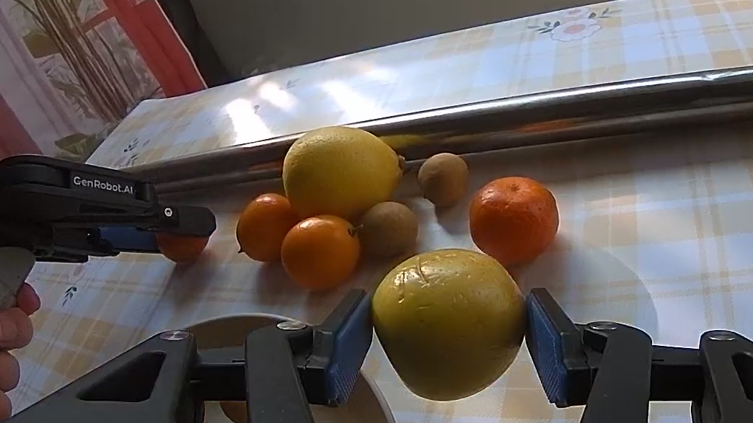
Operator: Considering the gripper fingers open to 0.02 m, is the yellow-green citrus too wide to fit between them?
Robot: yes
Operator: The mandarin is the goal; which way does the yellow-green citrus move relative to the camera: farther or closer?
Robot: farther
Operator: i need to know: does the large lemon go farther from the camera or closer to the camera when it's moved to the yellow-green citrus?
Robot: closer
